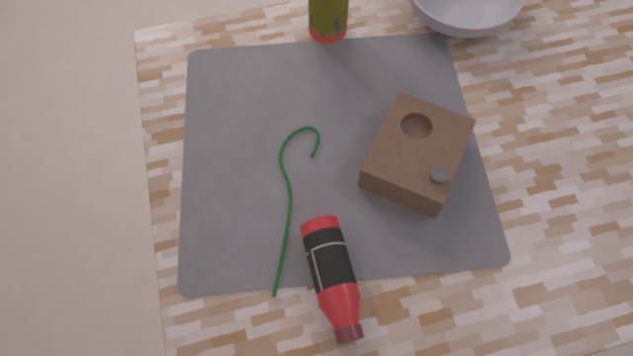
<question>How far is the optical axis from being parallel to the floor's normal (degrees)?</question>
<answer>~27 degrees</answer>
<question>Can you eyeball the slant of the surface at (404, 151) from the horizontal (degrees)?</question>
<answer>~0 degrees</answer>
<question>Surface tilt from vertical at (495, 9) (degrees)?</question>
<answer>~64 degrees</answer>
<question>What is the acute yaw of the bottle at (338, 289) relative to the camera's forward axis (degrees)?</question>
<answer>~14 degrees</answer>
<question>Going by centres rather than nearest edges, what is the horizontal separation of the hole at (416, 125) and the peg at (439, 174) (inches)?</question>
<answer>~3.0 in</answer>
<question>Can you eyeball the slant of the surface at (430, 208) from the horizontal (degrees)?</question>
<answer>~90 degrees</answer>
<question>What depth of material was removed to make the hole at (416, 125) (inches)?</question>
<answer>~0.5 in</answer>
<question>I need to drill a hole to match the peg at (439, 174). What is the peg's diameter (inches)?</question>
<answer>~0.8 in</answer>
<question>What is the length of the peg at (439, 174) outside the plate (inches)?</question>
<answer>~0.4 in</answer>
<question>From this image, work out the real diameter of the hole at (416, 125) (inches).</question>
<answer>~1.6 in</answer>
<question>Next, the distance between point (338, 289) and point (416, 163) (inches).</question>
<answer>~7.1 in</answer>
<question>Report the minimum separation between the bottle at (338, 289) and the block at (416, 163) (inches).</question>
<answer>~2.4 in</answer>
